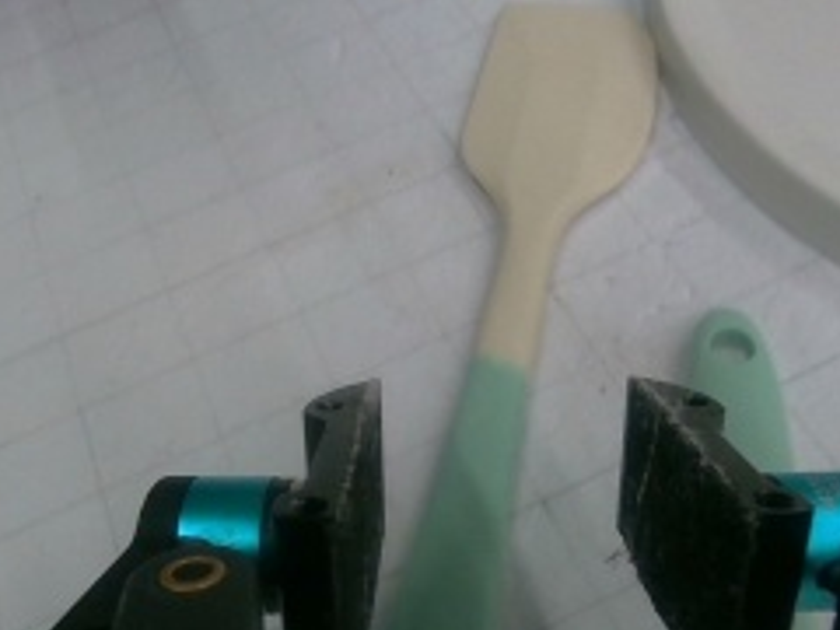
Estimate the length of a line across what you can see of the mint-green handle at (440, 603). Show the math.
Actual span ≈ 1.7 cm
Edge pixels: (395, 592), (493, 617)
Span in the image = √((493 - 395)² + (617 - 592)²) = 101 px
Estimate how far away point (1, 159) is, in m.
0.190
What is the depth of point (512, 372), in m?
0.141
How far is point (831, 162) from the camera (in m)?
0.145
